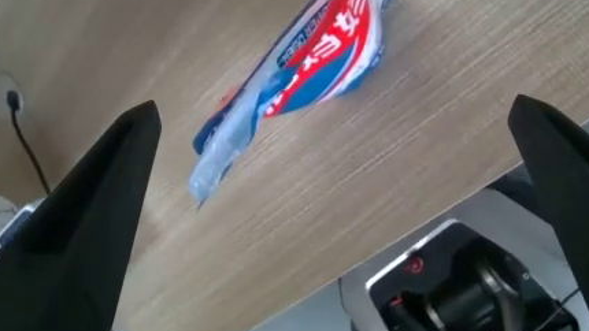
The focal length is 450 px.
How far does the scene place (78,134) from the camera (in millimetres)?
521

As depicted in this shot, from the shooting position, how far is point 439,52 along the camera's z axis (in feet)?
1.092

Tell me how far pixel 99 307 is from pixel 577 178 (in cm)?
9.8

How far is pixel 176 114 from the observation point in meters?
0.453

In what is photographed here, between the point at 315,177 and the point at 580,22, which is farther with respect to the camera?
the point at 315,177

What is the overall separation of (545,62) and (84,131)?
46.9cm

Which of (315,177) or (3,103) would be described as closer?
(315,177)

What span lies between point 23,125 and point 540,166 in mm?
609

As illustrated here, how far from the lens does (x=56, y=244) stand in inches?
3.22

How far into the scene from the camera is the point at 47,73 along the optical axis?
52.3 centimetres

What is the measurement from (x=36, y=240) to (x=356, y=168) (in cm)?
31.8

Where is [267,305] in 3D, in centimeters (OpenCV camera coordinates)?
(-2.6, 13.7, 45.1)

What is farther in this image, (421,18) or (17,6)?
(17,6)

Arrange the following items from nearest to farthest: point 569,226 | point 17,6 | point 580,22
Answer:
point 569,226
point 580,22
point 17,6

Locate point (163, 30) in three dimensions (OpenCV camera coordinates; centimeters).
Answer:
(-13.0, -13.5, 44.0)

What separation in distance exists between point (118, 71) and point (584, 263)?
47.3 centimetres

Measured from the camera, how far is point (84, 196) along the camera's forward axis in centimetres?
8.8

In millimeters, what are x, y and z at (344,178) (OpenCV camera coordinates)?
(43, 10, 388)

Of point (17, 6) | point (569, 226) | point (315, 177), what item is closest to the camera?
point (569, 226)

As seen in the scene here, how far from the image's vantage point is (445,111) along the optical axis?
1.113ft

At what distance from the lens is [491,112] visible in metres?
0.325

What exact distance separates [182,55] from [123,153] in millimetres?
360

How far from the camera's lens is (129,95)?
47.6 cm
